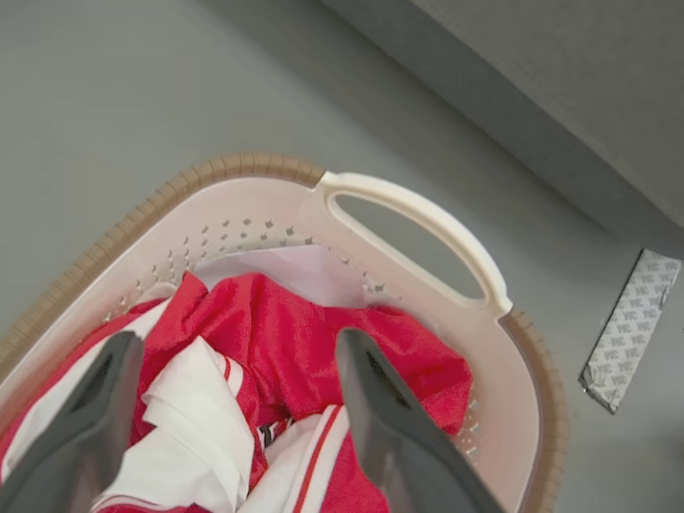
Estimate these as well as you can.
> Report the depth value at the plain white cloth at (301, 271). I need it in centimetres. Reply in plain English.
That's 31.4 centimetres.
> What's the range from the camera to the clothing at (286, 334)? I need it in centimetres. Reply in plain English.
It's roughly 28.5 centimetres from the lens.
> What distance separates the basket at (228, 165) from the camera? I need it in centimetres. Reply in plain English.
Depth: 24.3 centimetres.
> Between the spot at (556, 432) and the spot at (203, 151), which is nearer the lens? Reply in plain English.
Looks like the spot at (556, 432).
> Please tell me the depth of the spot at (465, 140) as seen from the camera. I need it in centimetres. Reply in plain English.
Close to 51.0 centimetres.
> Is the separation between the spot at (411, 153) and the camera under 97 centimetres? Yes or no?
yes
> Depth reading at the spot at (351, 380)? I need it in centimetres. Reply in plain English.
Approximately 9.6 centimetres.
